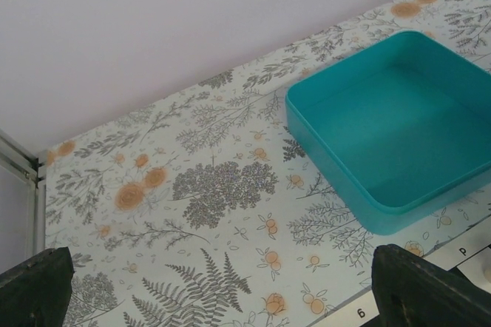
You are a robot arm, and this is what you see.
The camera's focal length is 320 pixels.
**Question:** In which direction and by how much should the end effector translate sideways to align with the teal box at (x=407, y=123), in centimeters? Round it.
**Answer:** right: 22 cm

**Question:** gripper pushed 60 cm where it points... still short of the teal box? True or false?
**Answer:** false

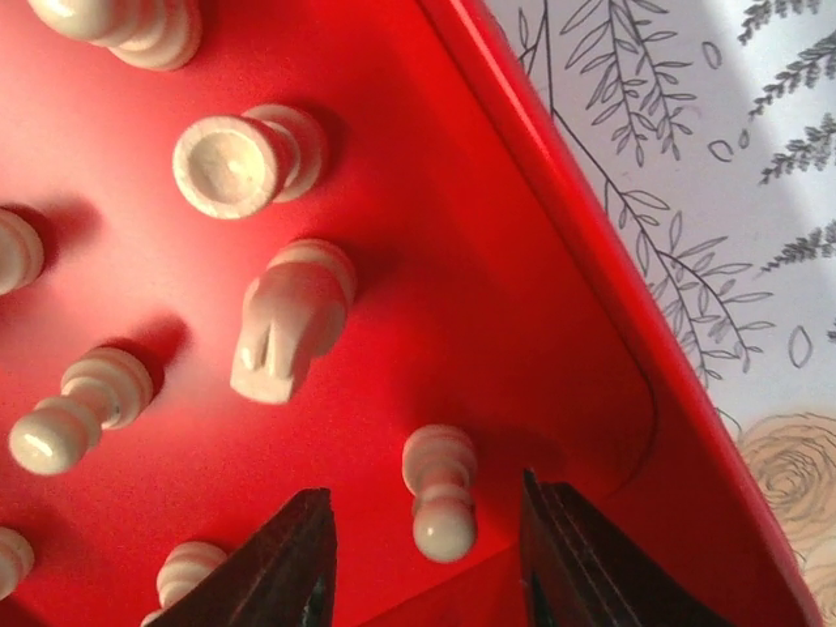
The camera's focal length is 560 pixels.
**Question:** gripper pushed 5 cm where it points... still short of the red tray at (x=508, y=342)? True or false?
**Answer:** false

